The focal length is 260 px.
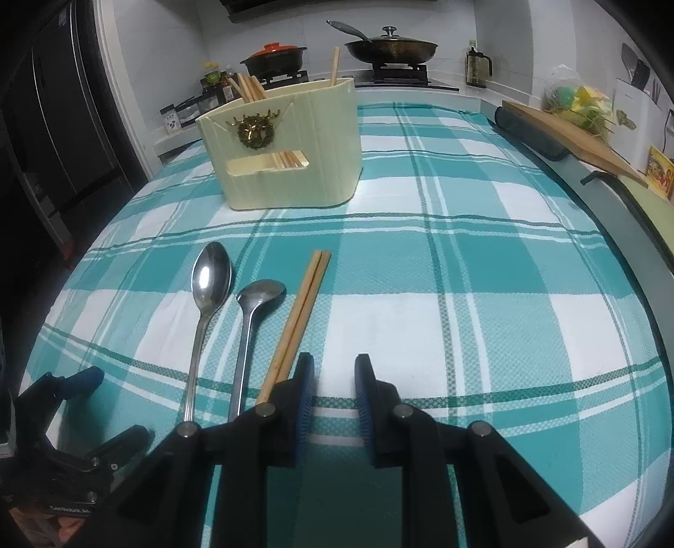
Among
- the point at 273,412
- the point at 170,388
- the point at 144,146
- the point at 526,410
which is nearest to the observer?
the point at 273,412

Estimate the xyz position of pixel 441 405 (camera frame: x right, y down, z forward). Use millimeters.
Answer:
(61, 64, 126)

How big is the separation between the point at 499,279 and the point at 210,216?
1.059 ft

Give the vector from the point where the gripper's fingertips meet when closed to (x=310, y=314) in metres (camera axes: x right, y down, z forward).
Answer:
(-0.016, -0.021, 0.049)

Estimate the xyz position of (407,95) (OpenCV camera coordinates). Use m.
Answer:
(0.188, -0.497, 0.496)

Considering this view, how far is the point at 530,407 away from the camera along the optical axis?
0.362 feet

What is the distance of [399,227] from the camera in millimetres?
224

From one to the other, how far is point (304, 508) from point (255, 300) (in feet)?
0.440

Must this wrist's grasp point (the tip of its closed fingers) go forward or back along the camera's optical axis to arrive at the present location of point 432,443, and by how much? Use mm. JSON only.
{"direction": "back", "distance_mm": 67}

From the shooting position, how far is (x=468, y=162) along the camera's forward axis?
29.7 centimetres

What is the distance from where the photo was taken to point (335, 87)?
0.563ft

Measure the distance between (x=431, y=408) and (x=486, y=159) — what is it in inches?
14.44

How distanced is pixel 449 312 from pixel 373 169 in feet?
0.732

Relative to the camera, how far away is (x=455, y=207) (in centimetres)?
23.4

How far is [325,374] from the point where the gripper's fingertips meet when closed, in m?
0.025

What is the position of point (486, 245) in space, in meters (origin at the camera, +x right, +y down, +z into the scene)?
(0.135, -0.040, 0.196)

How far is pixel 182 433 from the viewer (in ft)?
0.190

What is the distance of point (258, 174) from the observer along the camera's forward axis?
242mm

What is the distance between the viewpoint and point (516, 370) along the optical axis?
12.7cm

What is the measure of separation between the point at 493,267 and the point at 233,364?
0.210 meters

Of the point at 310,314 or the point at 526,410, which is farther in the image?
the point at 310,314

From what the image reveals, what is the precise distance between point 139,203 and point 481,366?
2.001ft

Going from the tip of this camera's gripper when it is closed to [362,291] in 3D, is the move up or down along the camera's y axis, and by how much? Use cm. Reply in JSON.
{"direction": "up", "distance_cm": 3.6}

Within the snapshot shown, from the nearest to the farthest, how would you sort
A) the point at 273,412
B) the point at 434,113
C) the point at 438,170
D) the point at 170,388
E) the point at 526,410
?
the point at 273,412
the point at 526,410
the point at 170,388
the point at 438,170
the point at 434,113

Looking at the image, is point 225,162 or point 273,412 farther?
point 225,162

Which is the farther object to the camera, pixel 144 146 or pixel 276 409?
pixel 144 146

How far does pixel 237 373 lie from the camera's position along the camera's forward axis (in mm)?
154
